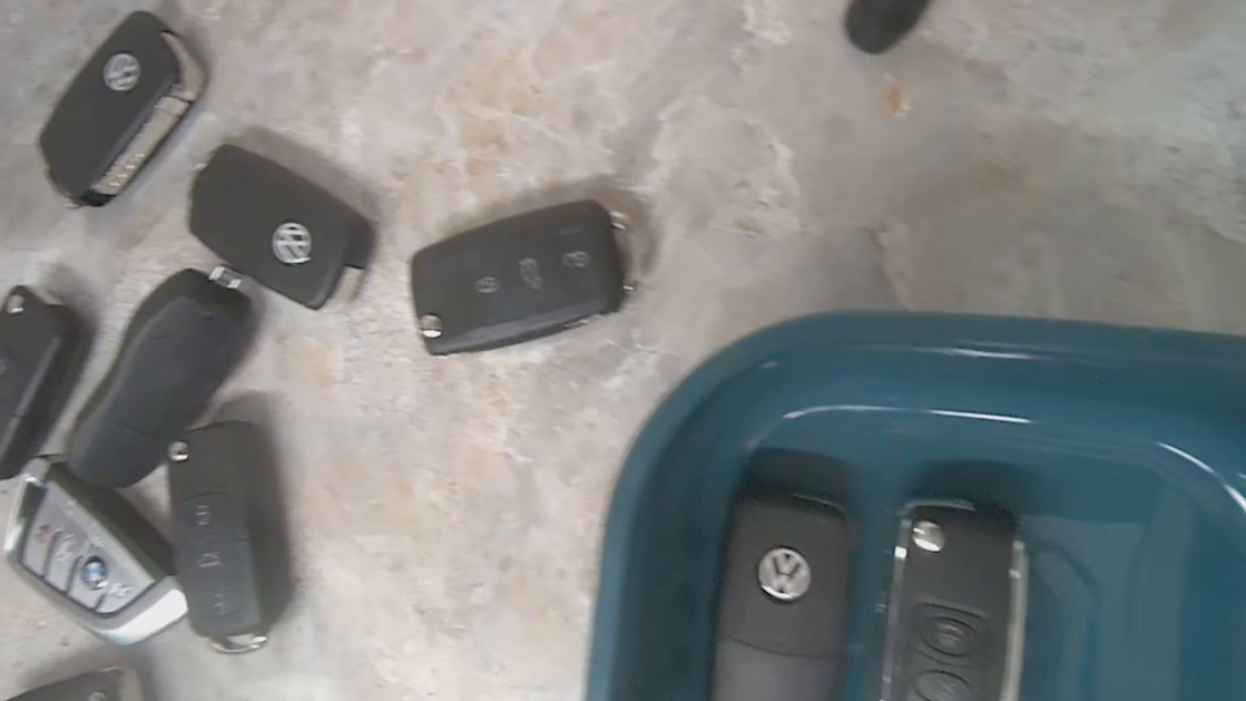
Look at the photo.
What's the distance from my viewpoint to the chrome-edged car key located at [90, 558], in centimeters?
about 26 centimeters

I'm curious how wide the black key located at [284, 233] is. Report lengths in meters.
about 0.04 meters

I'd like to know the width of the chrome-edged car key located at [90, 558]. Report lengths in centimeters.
about 4 centimeters

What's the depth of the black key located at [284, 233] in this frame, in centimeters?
about 24 centimeters

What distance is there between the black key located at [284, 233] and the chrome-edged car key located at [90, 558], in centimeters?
about 13 centimeters

